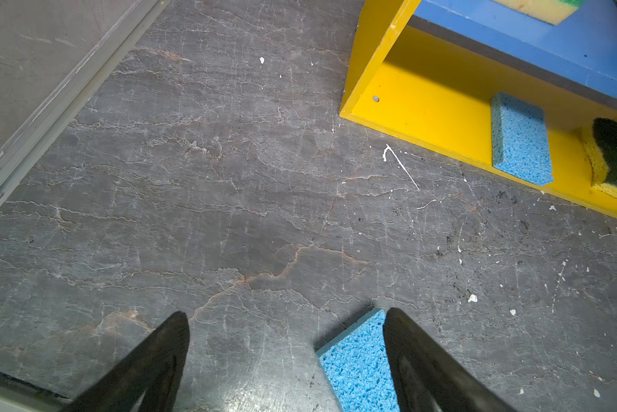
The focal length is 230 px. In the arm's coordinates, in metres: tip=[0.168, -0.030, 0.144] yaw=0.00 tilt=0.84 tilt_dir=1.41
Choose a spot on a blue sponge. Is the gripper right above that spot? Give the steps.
Blue sponge: at (519, 138)
Spot straight below the gripper: (259, 306)
Gap right in the picture ≈ 0.348 m
Gap up in the picture ≈ 0.195 m
Picture right, in the arm's axes = (cos(yaw), sin(yaw)) = (cos(0.00), sin(0.00)) = (1.000, 0.000)
Picture up, in the arm's axes = (-sin(yaw), cos(yaw)) = (0.000, 1.000)
Move = gap right · picture right + gap up · picture up = 0.348 · (1.000, 0.000) + 0.195 · (0.000, 1.000) = (0.348, 0.195) m
New position = tip + move = (0.168, -0.030) + (0.348, 0.195) = (0.516, 0.165) m
Distance to move = √(0.348² + 0.195²) = 0.399 m
Lined up (within 0.02 m)? 0.399 ≥ 0.02, so no
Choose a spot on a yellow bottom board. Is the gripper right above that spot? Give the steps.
Yellow bottom board: at (435, 84)
Spot straight below the gripper: (259, 306)
Gap right in the picture ≈ 0.246 m
Gap up in the picture ≈ 0.276 m
Picture right, in the arm's axes = (cos(yaw), sin(yaw)) = (cos(0.00), sin(0.00)) = (1.000, 0.000)
Picture up, in the arm's axes = (-sin(yaw), cos(yaw)) = (0.000, 1.000)
Move = gap right · picture right + gap up · picture up = 0.246 · (1.000, 0.000) + 0.276 · (0.000, 1.000) = (0.246, 0.276) m
New position = tip + move = (0.168, -0.030) + (0.246, 0.276) = (0.414, 0.246) m
Distance to move = √(0.246² + 0.276²) = 0.370 m
Lined up (within 0.02 m)? 0.370 ≥ 0.02, so no
